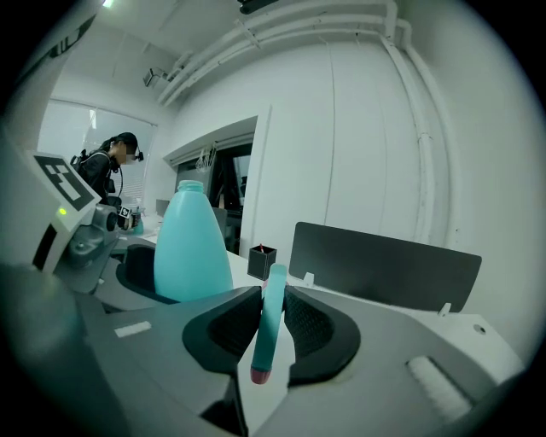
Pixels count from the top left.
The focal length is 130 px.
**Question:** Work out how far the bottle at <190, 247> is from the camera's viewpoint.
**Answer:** Roughly 0.091 meters.

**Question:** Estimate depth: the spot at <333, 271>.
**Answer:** Roughly 0.427 meters.

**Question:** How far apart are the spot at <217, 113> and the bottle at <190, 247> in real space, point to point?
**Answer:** Roughly 1.614 meters.

